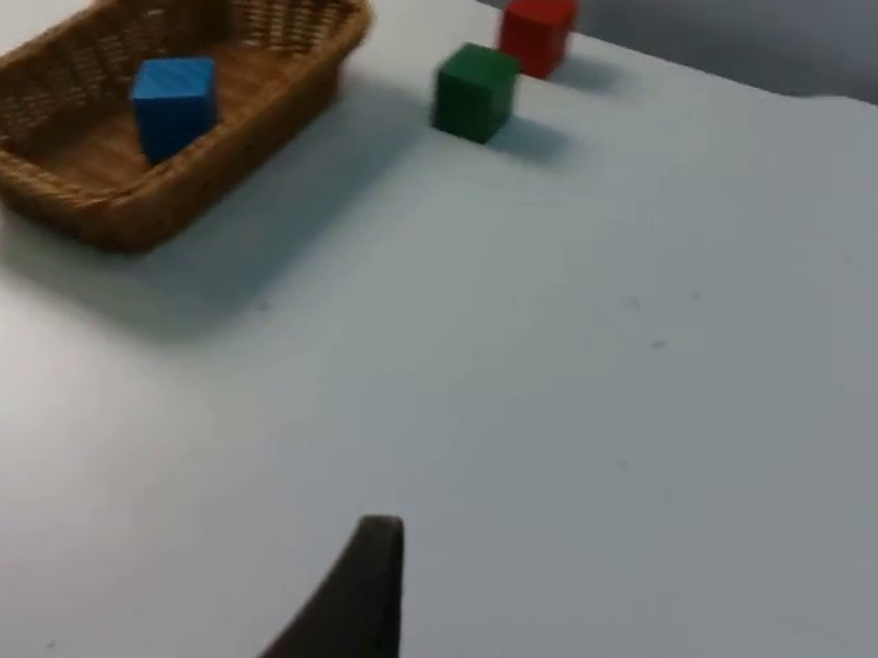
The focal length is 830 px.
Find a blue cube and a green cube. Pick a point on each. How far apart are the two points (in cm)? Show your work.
Blue cube: at (174, 89), depth ≈ 57.8 cm
Green cube: at (476, 78), depth ≈ 62.8 cm
Difference in the image plane ≈ 21.1 cm
Depth difference = 62.8 − 57.8 = 5.0 cm
Straight-line distance = √(difference in the image plane² + depth difference²) = √(21.1² + 5.0²) = 21.7 cm
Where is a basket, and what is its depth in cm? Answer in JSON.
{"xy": [89, 51], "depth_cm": 64.3}
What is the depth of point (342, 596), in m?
0.092
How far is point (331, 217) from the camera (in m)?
0.593
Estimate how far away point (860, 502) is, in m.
0.450
